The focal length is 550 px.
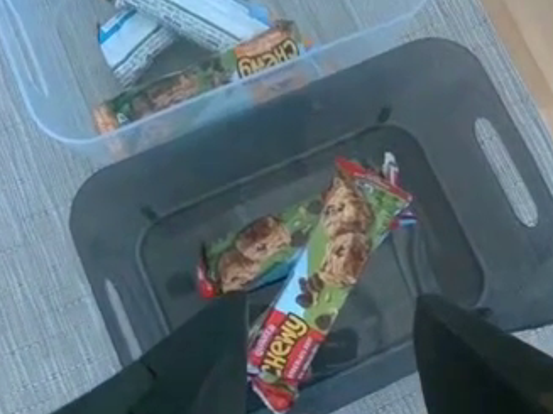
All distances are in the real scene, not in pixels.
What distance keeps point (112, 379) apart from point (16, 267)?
0.258 m

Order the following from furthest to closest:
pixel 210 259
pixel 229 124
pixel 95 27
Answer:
pixel 95 27
pixel 210 259
pixel 229 124

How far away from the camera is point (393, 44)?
247mm

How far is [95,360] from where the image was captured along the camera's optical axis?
0.947ft

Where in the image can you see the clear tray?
(44, 85)

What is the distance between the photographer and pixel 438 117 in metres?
0.293

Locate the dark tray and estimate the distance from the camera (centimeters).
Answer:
(518, 254), 26.9 centimeters

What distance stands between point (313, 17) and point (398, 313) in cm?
18.2

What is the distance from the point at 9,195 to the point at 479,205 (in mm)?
258

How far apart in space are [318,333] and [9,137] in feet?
0.683

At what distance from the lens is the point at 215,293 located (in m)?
0.284

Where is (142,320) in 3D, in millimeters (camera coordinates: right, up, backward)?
(-71, -60, -288)

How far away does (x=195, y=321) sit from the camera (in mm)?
92

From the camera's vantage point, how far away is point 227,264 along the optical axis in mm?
281

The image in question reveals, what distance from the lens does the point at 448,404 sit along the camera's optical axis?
3.45 inches

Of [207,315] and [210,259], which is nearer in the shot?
[207,315]

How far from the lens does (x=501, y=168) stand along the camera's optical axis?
26.0 cm

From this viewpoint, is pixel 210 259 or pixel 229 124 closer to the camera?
pixel 229 124

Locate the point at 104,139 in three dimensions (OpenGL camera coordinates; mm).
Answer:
(-74, 29, -235)
